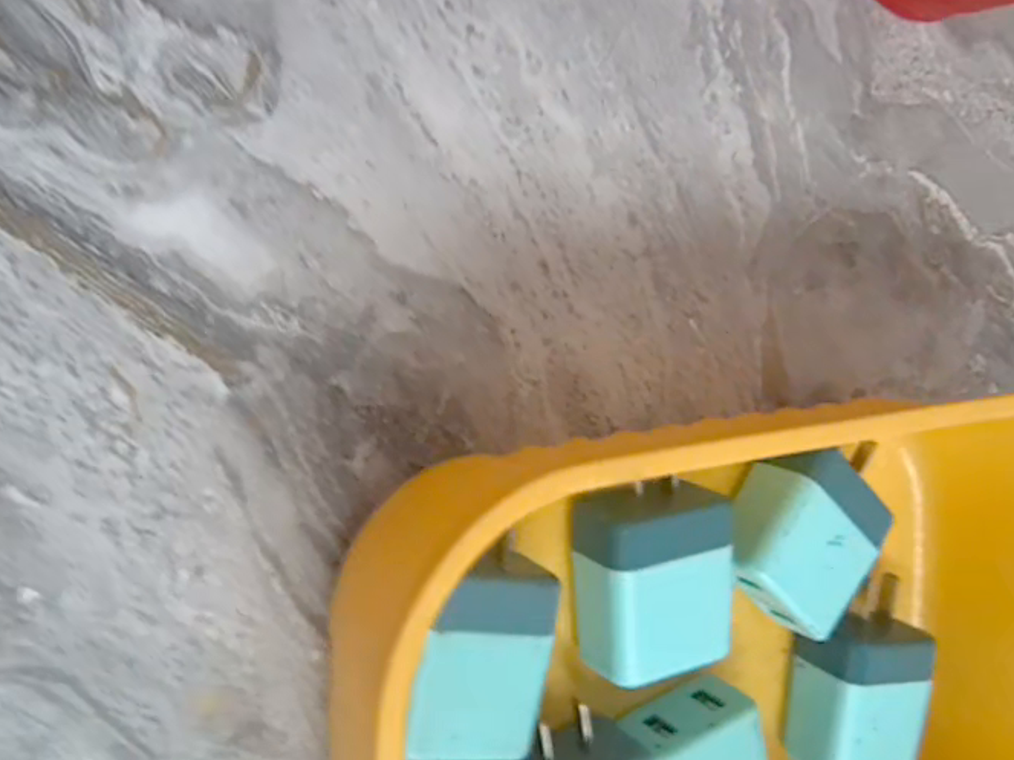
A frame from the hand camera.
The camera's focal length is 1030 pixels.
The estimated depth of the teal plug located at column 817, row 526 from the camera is 0.298 m.
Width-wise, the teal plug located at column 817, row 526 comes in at 0.046 m.
